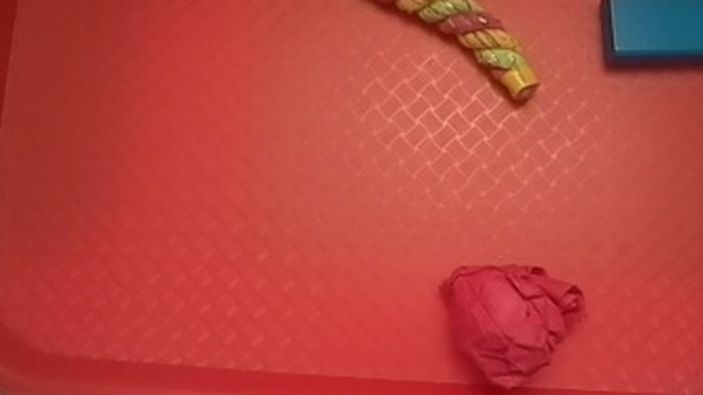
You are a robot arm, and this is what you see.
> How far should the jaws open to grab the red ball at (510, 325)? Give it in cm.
4.6 centimeters.
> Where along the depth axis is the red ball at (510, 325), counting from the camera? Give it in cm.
25.4 centimeters.
